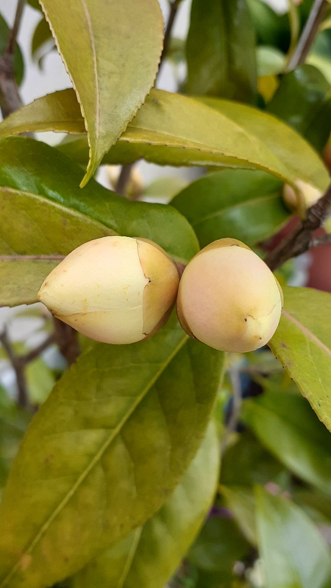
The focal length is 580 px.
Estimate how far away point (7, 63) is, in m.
0.139
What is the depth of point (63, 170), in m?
0.111
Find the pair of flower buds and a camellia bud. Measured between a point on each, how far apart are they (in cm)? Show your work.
Pair of flower buds: pixel (153, 289), depth ≈ 9.8 cm
Camellia bud: pixel (113, 289), depth ≈ 9.4 cm
Gap across the image ≈ 0.6 cm
Depth gap = 9.8 − 9.4 = 0.4 cm
Total distance = √(gap across the image² + depth gap²) = √(0.6² + 0.4²) = 0.7 cm
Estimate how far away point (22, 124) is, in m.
0.101
